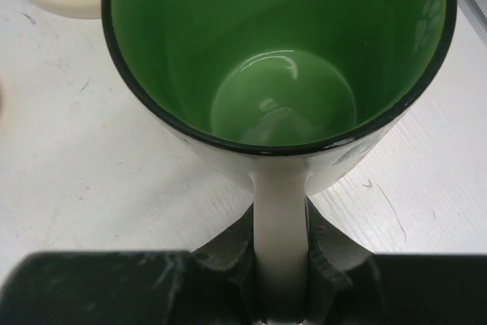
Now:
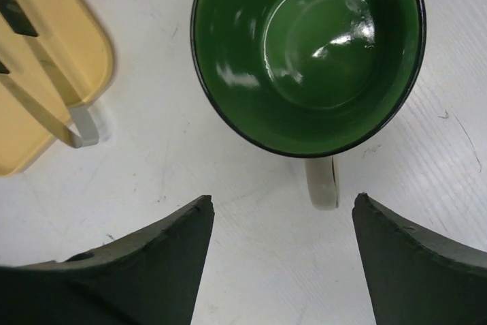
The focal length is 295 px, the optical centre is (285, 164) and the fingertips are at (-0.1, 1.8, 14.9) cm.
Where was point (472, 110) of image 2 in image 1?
[392, 180]
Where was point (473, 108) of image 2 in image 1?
[392, 178]
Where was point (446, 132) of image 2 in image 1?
[371, 200]
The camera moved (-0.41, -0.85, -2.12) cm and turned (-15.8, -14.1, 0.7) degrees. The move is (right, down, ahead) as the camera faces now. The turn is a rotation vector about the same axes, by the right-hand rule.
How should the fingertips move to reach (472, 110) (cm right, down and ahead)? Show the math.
In image 1: (392, 180)
Lens distortion: small
Corrected for the turn = (392, 180) rotated by (15.8, 14.1, -0.7) degrees = (489, 92)
Parallax in y = 92 - 110 = -18 px
Pixels from centre = 92 - 164 = -72 px
Depth = (focal length × move down - pixels from centre × move ahead) / parallax = (295 × (-0.85) - (-72) × (-2.12)) / (-18) = (-250.75 - 152.64) / (-18) = -403.39 / (-18) = 22.4 cm
Right of the camera ≈ 14.4 cm
Down from the camera ≈ -4.2 cm
Offset = (right, down, depth) - fingertips = (14.4, -4.2, 22.4) - (-0.1, 1.8, 14.9) = (14.5, -6.0, 7.5) cm
If I closed now, would that point be between the fingertips? no
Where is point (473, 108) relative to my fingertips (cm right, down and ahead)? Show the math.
In image 1: (392, 178)
Lens distortion: small
Corrected for the turn = (392, 178) rotated by (15.8, 14.1, -0.7) degrees = (489, 89)
Parallax in y = 89 - 108 = -19 px
Pixels from centre = 89 - 164 = -75 px
Depth = (focal length × move down - pixels from centre × move ahead) / parallax = (295 × (-0.85) - (-75) × (-2.12)) / (-19) = (-250.75 - 159) / (-19) = -409.75 / (-19) = 21.6 cm
Right of the camera ≈ 13.9 cm
Down from the camera ≈ -4.2 cm
Offset = (right, down, depth) - fingertips = (13.9, -4.2, 21.6) - (-0.1, 1.8, 14.9) = (14.0, -6.0, 6.7) cm
If I closed now, would that point be between the fingertips? no
